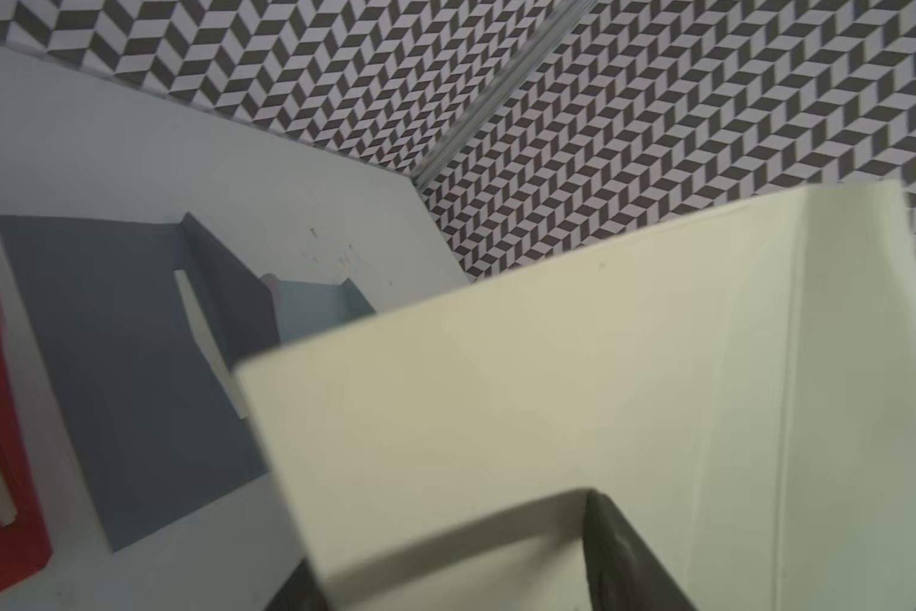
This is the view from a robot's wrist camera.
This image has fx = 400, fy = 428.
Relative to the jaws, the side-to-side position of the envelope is 5.8 cm to the right.
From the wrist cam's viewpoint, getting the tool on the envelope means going up.
